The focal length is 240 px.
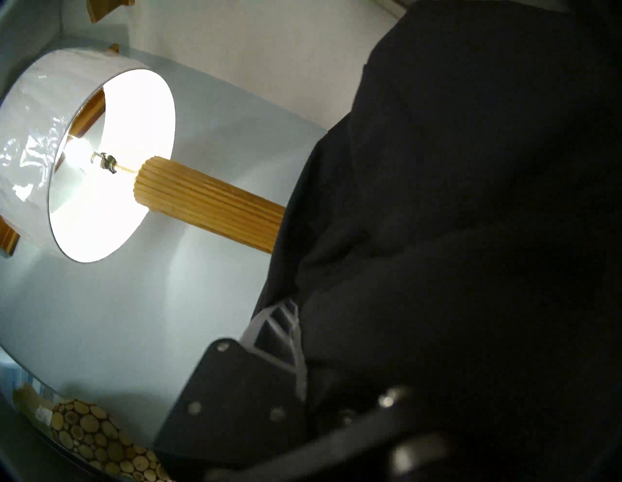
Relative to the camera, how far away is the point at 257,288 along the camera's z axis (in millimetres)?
861

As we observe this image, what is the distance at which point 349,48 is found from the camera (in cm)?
86.6

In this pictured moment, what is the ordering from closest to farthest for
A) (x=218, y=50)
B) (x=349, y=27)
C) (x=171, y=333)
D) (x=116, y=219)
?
1. (x=116, y=219)
2. (x=171, y=333)
3. (x=349, y=27)
4. (x=218, y=50)

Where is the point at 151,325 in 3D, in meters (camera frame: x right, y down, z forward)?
(-0.495, 0.284, 0.691)

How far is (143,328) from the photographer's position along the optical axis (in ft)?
2.228

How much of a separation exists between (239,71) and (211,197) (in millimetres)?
944

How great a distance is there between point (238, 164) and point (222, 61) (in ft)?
1.815

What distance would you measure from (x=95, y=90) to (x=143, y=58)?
1143 mm

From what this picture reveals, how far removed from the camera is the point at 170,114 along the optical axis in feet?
1.881

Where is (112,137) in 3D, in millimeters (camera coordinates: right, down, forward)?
(-610, -309, 638)

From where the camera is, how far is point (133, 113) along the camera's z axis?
0.587 metres

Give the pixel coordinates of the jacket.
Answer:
(471, 202)

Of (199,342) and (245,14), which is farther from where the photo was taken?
(245,14)

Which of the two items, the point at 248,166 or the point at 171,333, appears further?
the point at 248,166

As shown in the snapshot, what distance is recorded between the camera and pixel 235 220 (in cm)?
50.2

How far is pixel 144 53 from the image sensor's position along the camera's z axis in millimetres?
1027

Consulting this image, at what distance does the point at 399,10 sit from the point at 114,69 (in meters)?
0.522

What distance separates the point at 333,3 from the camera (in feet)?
2.377
